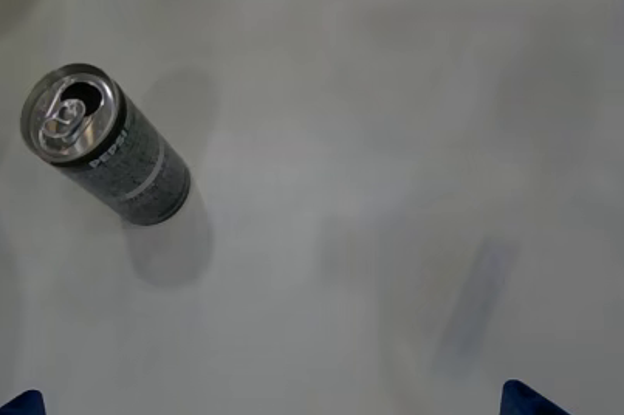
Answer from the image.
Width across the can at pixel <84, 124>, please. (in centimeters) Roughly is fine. roughly 5 centimeters
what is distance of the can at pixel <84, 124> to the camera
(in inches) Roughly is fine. roughly 11 inches
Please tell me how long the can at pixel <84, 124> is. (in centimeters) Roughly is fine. roughly 11 centimeters
